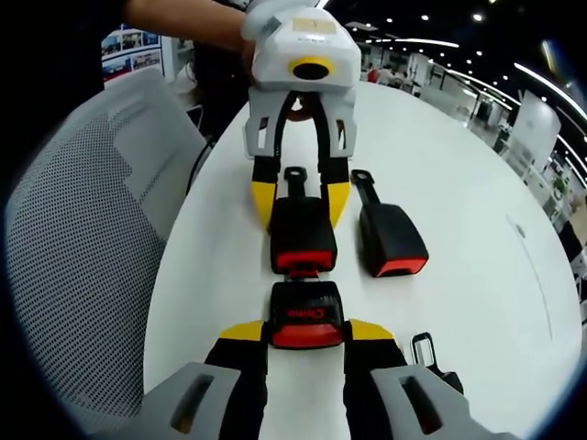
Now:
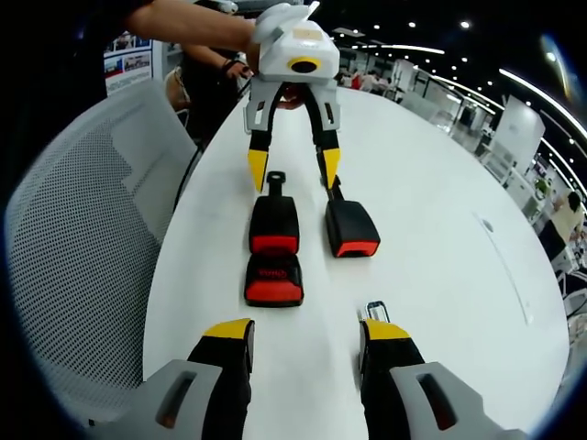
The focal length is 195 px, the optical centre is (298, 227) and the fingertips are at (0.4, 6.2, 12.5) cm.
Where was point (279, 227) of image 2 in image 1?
[305, 238]
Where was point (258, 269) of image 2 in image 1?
[287, 311]
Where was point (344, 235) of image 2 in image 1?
[388, 251]
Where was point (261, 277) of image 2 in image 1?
[292, 319]
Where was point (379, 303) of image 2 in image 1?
[425, 336]
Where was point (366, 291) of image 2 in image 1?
[410, 318]
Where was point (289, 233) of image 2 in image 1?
[319, 246]
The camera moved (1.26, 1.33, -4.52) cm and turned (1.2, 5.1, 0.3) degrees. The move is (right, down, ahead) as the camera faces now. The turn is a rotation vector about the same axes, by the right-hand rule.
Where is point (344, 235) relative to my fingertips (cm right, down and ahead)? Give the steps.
Same point in image 1: (388, 251)
Lens distortion: too large to triangulate
Depth by eye: about 19.4 cm
Right of the camera = (x - centre x) * depth / focal length = (344 - 298) * 19.4 / 195 = 4.6 cm
Down from the camera = (y - centre y) * depth / focal length = (235 - 227) * 19.4 / 195 = 0.8 cm
Offset = (right, down, depth) - fingertips = (4.6, 0.8, 19.4) - (0.4, 6.2, 12.5) = (4.2, -5.4, 6.9) cm
Between the fingers? no
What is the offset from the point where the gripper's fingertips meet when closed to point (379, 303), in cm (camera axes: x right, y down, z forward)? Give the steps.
Same point in image 1: (425, 336)
Lens distortion: too large to triangulate
Depth by eye: about 17.3 cm
Right of the camera: about 8.1 cm
Down from the camera: about 7.7 cm
Offset = (right, down, depth) - fingertips = (8.1, 7.7, 17.3) - (0.4, 6.2, 12.5) = (7.7, 1.5, 4.8) cm
Between the fingers? no
